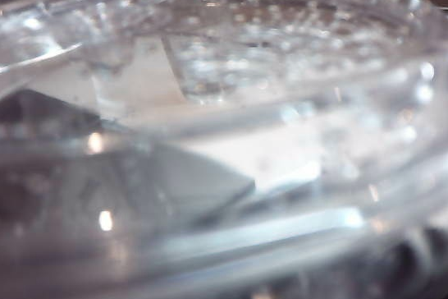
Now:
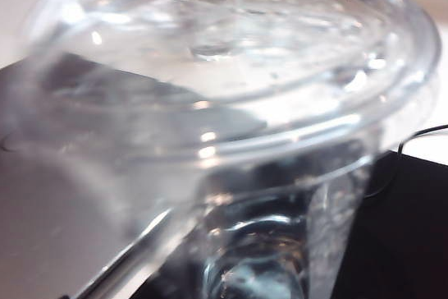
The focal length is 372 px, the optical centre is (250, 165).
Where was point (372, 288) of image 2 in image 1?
out of view
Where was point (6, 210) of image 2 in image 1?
out of view
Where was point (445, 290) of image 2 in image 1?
out of view
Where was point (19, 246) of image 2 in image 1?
out of view
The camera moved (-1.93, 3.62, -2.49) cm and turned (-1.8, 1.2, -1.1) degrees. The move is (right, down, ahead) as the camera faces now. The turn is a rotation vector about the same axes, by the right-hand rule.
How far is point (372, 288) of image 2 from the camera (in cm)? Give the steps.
In image 1: out of view, so can't triangulate
Depth by eye ≈ 18.8 cm
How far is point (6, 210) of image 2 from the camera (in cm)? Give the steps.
In image 1: out of view, so can't triangulate
Depth by eye ≈ 24.2 cm
